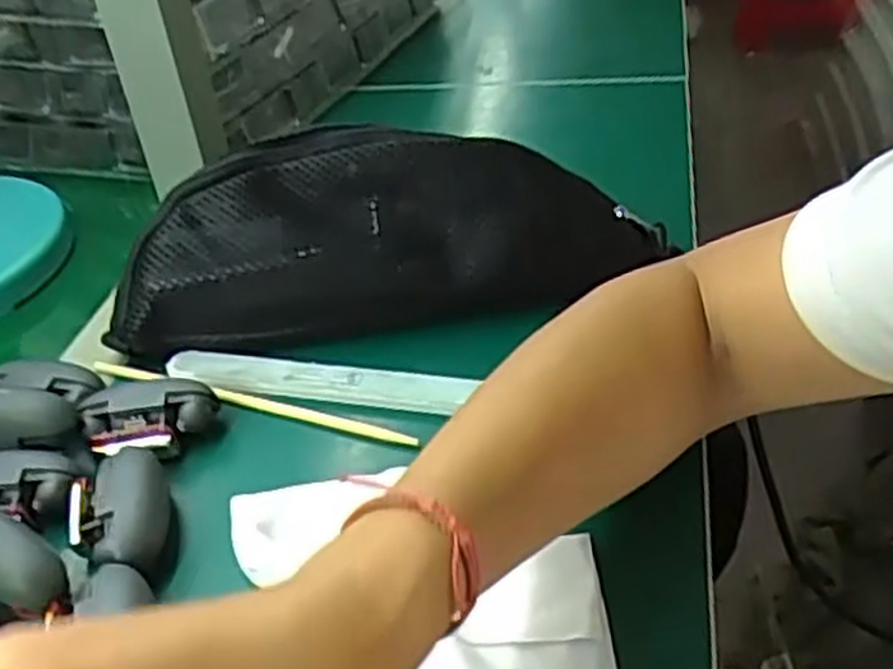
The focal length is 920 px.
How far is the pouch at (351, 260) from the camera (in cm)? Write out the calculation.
Opposite edges: (110, 320), (667, 235)
Actual size ≈ 30.0 cm
Size in the image = √((667 - 110)² + (320 - 235)²) = 563 px
Depth = focal length × actual size / size in the image = 920 × 30.0 / 563 = 49.0 cm
